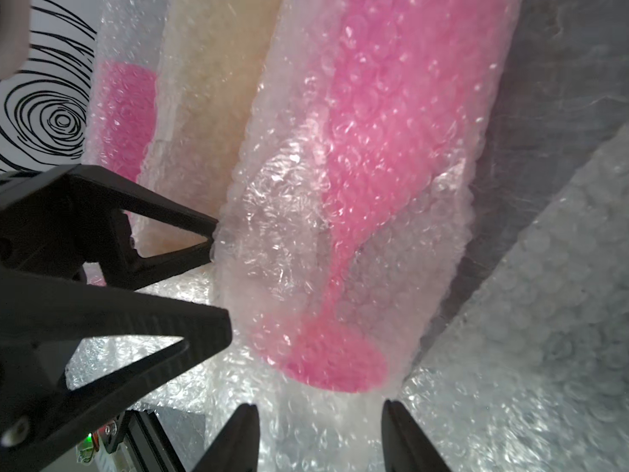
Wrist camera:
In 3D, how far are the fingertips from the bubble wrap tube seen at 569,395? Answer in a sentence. The bubble wrap tube seen at 569,395 is located 0.113 meters from the end effector's fingertips.
